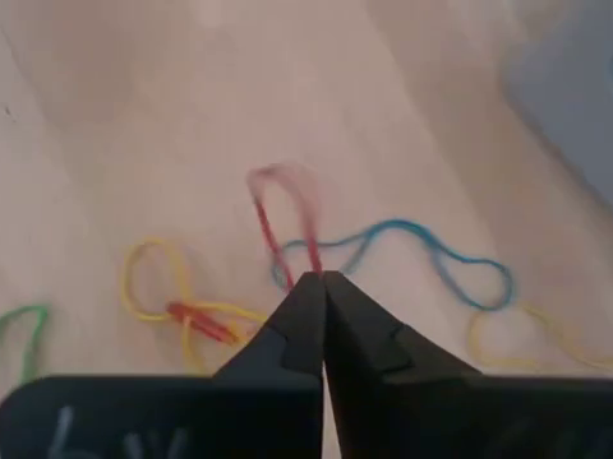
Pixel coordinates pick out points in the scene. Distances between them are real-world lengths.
Q: Based on this photo, what's the distance between the spot at x=146, y=161 and the spot at x=270, y=59? A rough figure will do. Answer in a sentence.
A: The distance from the spot at x=146, y=161 to the spot at x=270, y=59 is 0.09 m.
Q: Checking: how far is the spot at x=534, y=281 from my camera right now? A rough figure will do. Answer in a sentence.
A: The range from the camera to the spot at x=534, y=281 is 0.25 m.
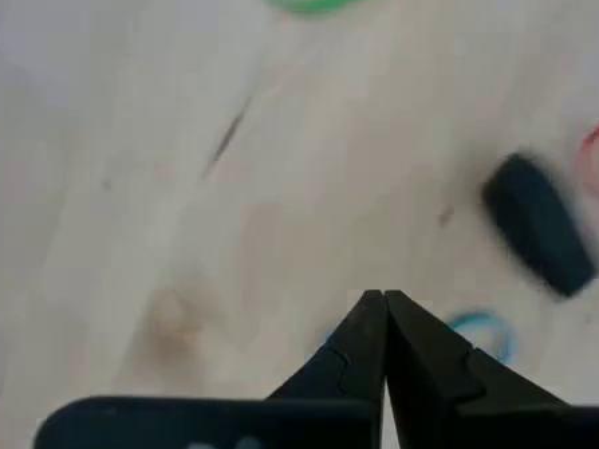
Q: Based on this photo, what's the distance between the spot at x=361, y=27 and the spot at x=464, y=323? A rough figure will do. Answer in a sentence.
A: The distance from the spot at x=361, y=27 to the spot at x=464, y=323 is 0.12 m.
Q: Checking: how far is the spot at x=361, y=27 from my camera right now? A rough figure will do. Answer in a sentence.
A: The range from the camera to the spot at x=361, y=27 is 0.16 m.
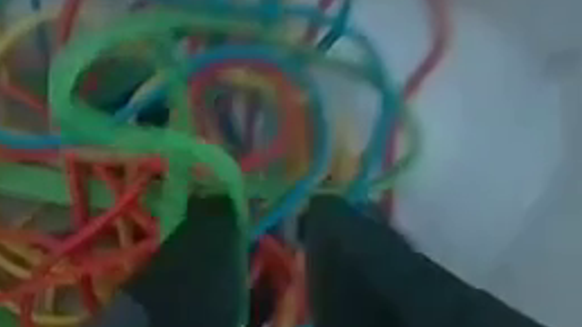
Q: Based on this photo, what's the distance between the spot at x=138, y=64 and the spot at x=418, y=113? A rough figure will do. Answer in a sentence.
A: The distance from the spot at x=138, y=64 to the spot at x=418, y=113 is 0.07 m.
Q: Checking: how far is the spot at x=287, y=12 from my camera right now? A rough figure will do. Answer in a sentence.
A: The range from the camera to the spot at x=287, y=12 is 0.16 m.
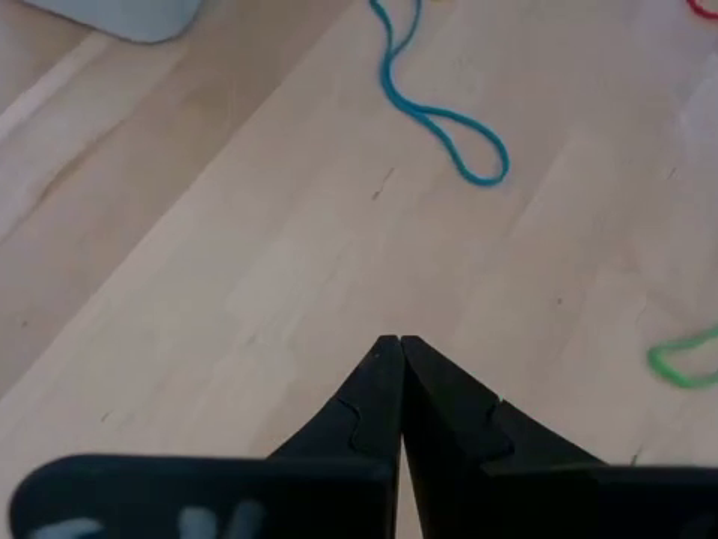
Q: Based on this photo, what's the distance between the spot at x=283, y=174 and the spot at x=111, y=51? A rough figure will do. Answer in a sentence.
A: The distance from the spot at x=283, y=174 to the spot at x=111, y=51 is 0.11 m.
Q: Checking: how far is the spot at x=464, y=145 from my camera right now? A rough figure will do. Answer in a sentence.
A: The range from the camera to the spot at x=464, y=145 is 0.26 m.
